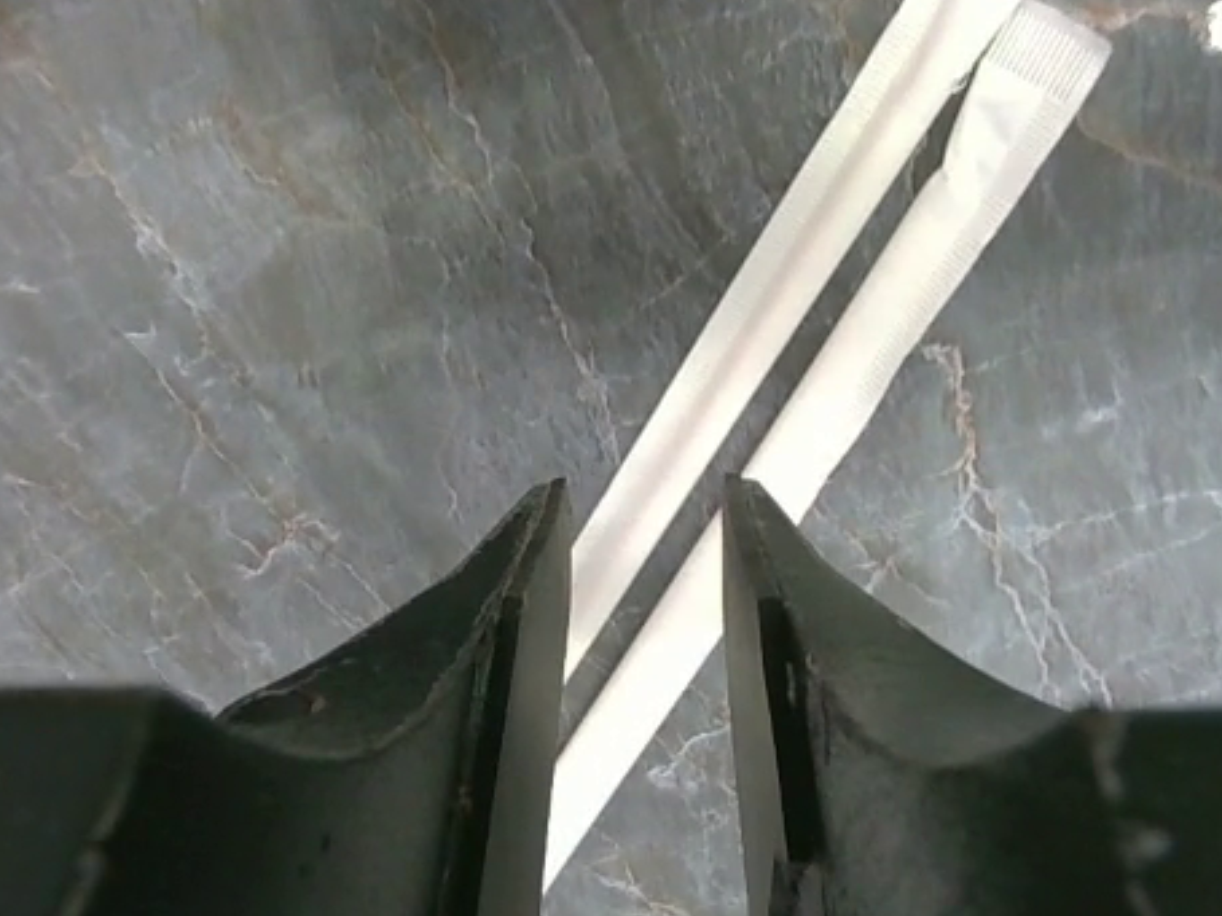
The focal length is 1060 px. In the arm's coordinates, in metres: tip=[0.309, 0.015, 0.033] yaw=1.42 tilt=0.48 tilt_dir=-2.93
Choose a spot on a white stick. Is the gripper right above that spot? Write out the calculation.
White stick: pixel (1032, 84)
Where the gripper would land: (675, 423)
Gap right in the picture ~ 0.049 m
Gap up in the picture ~ 0.055 m
Picture right, in the arm's axes = (cos(yaw), sin(yaw)) = (cos(1.42), sin(1.42)) = (0.150, 0.989)
Picture up, in the arm's axes = (-sin(yaw), cos(yaw)) = (-0.989, 0.150)
Move = gap right * picture right + gap up * picture up = 0.049 * (0.150, 0.989) + 0.055 * (-0.989, 0.150) = (-0.047, 0.057) m
Goal = tip + move = (0.309, 0.015) + (-0.047, 0.057) = (0.262, 0.072) m
Length of the move = sqrt((-0.047)**2 + 0.057**2) = 0.074 m
Lined up (within 0.02 m)? 0.074 >= 0.02, so no
